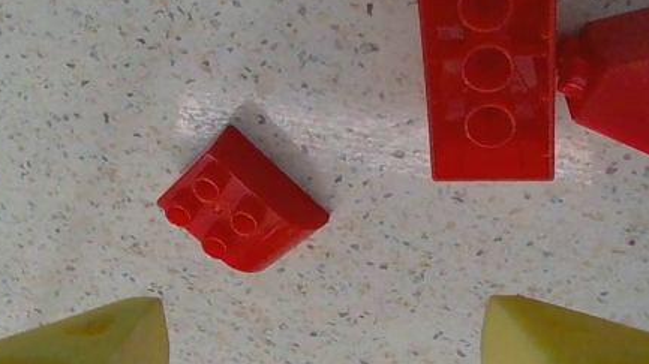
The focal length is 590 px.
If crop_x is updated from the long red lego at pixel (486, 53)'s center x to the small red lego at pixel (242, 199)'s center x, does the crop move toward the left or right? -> left
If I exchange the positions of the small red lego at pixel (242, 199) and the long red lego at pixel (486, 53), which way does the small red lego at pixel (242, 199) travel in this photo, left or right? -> right
